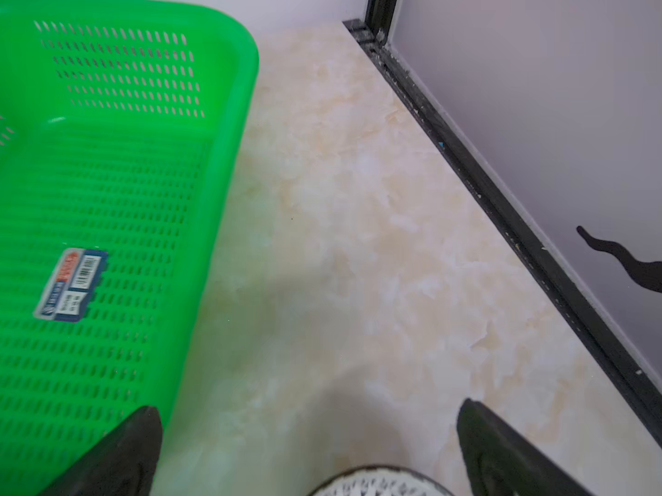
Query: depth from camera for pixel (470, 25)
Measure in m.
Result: 0.355
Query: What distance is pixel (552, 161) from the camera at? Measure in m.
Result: 0.319
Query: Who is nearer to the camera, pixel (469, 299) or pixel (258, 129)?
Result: pixel (469, 299)
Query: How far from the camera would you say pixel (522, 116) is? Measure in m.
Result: 0.333
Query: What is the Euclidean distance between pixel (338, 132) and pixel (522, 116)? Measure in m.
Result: 0.190
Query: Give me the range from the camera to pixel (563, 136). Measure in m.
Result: 0.303
